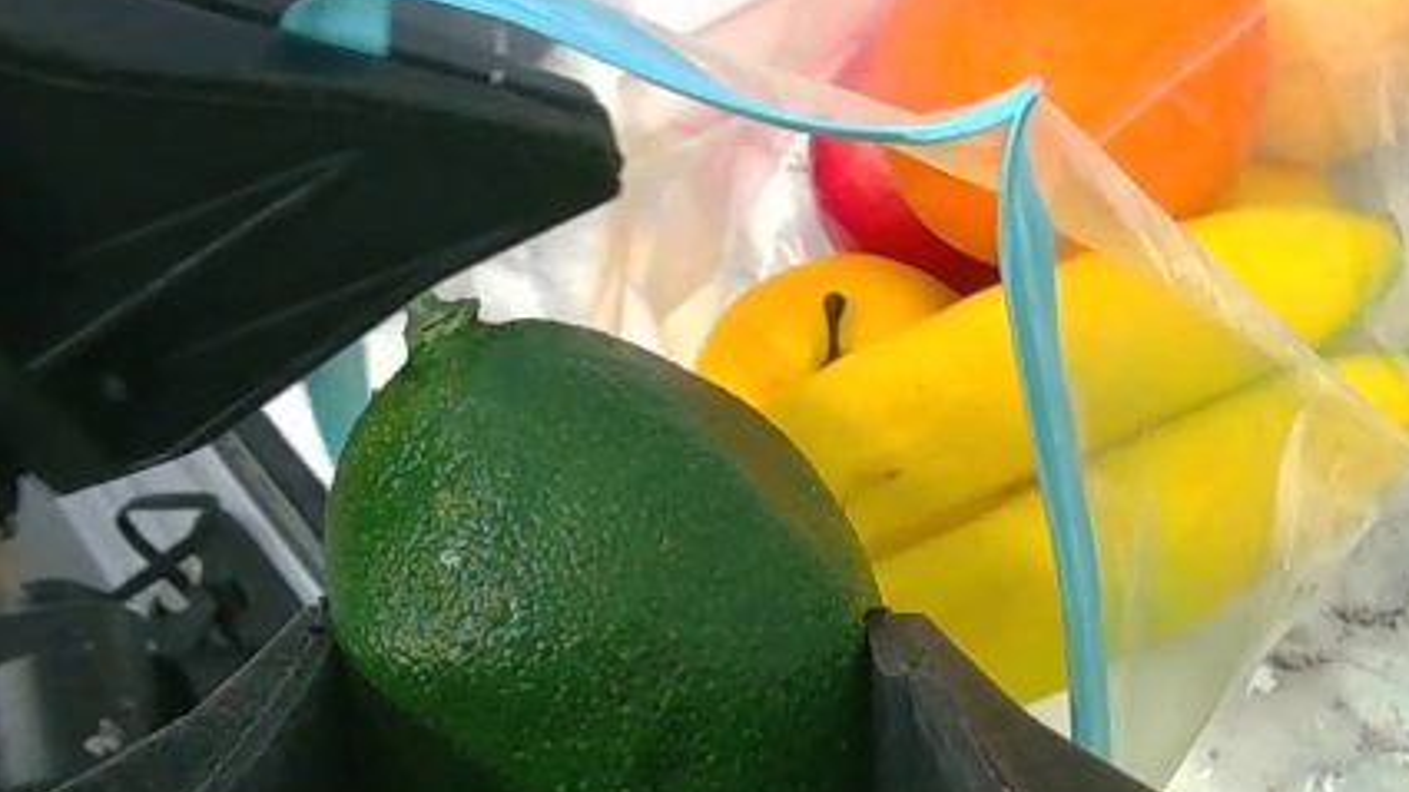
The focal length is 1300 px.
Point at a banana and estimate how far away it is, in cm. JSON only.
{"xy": [1248, 488], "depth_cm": 22.3}
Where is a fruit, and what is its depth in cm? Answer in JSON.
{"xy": [598, 581], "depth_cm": 12.1}
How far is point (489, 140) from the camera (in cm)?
16.5
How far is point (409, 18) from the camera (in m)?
0.158
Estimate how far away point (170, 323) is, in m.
0.169
